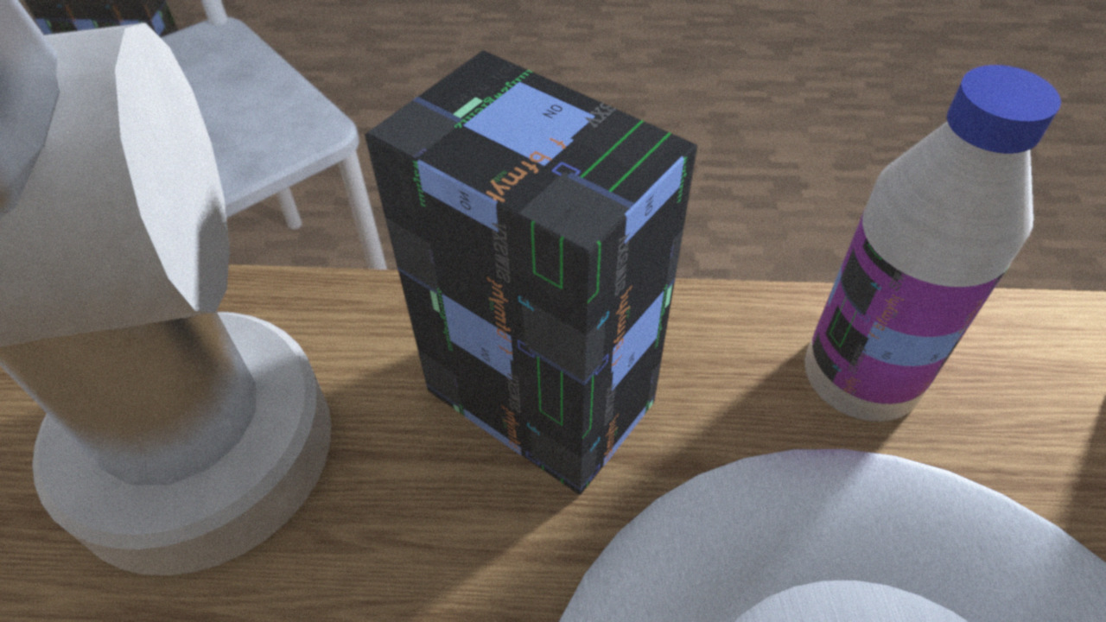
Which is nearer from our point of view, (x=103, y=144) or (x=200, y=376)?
(x=103, y=144)

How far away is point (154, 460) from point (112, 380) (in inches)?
1.97

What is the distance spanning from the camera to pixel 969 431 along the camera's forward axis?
1.173 ft

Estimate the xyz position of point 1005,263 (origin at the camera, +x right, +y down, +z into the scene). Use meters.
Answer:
(0.163, -0.017, 0.283)

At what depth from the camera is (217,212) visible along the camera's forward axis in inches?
10.63

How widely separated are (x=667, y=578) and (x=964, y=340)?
7.93 inches

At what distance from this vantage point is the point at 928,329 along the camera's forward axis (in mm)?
307

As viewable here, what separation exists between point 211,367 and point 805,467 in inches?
9.47

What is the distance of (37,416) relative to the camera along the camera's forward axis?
1.207 ft

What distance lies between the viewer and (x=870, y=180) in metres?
1.69

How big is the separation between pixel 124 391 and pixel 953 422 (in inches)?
13.48

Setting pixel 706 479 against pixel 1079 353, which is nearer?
pixel 706 479

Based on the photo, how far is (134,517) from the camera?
0.30 meters

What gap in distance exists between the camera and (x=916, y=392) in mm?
346

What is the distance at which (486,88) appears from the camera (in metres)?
0.27

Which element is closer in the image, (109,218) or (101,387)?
(109,218)

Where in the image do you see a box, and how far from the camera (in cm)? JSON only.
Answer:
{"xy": [535, 256], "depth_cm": 23.8}

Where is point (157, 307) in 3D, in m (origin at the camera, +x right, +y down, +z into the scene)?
(-0.112, -0.001, 0.223)
